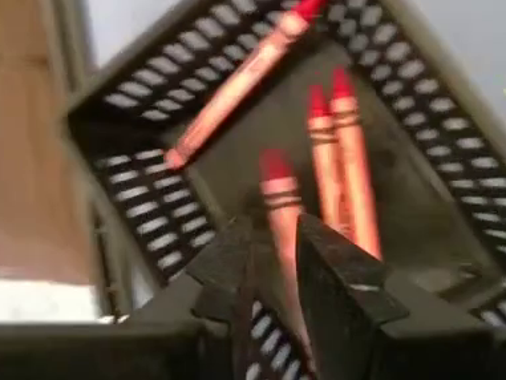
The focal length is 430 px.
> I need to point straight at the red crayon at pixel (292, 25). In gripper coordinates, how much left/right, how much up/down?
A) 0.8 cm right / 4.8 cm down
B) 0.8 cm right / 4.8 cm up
B
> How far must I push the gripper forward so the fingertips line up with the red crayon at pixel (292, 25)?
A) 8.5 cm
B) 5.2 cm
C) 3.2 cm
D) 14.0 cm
B
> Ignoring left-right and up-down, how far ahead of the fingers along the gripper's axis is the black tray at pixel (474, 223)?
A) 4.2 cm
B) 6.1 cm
A
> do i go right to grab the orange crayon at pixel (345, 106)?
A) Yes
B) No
A
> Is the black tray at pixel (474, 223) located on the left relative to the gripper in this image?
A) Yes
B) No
B
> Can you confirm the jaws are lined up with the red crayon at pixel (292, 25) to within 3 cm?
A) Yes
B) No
B
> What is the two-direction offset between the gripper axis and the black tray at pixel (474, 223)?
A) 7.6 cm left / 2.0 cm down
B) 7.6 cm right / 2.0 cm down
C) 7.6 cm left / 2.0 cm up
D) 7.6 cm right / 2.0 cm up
B
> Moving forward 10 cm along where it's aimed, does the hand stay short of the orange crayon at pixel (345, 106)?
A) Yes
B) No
B
